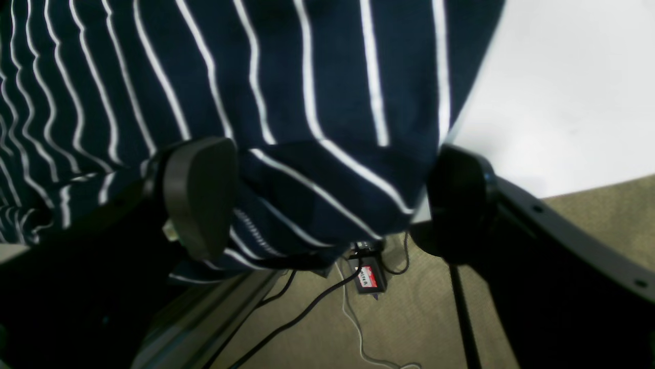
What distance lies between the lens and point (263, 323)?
1203 millimetres

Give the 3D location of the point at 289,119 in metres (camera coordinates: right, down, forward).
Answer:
(-0.019, -0.032, 0.135)

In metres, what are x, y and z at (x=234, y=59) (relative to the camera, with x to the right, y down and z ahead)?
(-0.047, -0.063, 0.142)

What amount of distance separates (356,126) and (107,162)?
6.97 inches

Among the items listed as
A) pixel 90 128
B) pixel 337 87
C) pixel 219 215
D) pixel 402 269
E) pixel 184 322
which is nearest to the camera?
pixel 219 215

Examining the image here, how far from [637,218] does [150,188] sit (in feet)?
3.37

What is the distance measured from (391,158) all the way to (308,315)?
1121mm

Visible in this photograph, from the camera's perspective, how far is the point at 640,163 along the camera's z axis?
100mm

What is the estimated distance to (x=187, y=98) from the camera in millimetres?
154

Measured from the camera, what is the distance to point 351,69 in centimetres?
12.2

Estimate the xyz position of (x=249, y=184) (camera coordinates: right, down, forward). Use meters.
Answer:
(-0.039, 0.000, 0.139)

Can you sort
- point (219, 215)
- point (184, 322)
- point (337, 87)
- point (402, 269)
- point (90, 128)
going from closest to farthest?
point (219, 215)
point (337, 87)
point (90, 128)
point (184, 322)
point (402, 269)

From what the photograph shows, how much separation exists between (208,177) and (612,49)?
14.2 cm

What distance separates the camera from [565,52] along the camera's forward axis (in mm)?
101

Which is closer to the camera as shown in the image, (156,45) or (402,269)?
(156,45)

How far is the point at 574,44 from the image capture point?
0.10 m

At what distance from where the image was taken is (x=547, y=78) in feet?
0.34

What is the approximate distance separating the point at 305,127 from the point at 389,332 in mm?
1067

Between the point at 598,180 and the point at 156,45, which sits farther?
the point at 156,45

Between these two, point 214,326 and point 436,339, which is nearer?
point 214,326

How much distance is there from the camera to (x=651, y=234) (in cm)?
68.5

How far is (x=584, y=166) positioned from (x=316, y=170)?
10.6cm

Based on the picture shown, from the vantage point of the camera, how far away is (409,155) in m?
0.12
